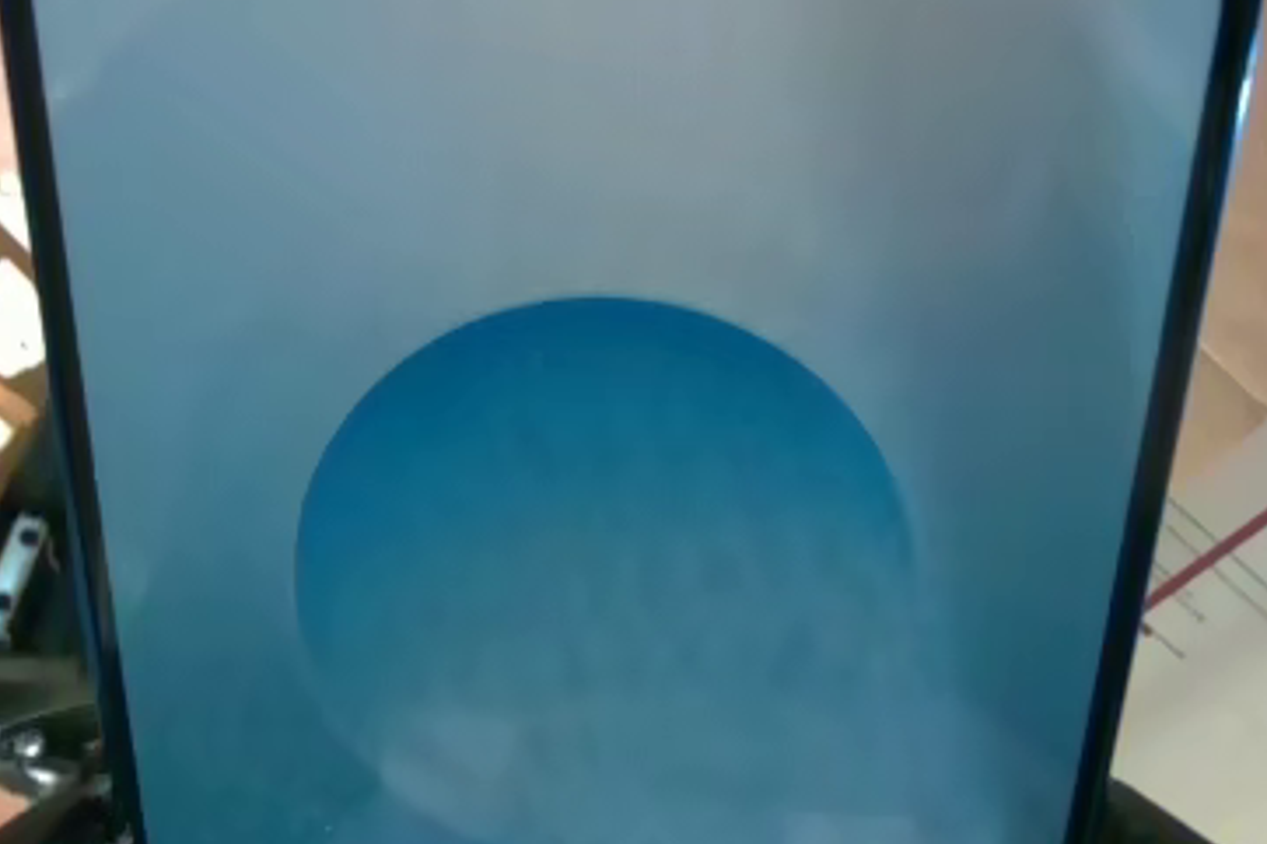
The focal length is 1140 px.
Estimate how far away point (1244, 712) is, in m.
2.56
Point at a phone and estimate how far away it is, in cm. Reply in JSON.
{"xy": [624, 159], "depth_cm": 7.1}
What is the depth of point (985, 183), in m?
0.07
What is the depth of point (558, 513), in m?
0.08
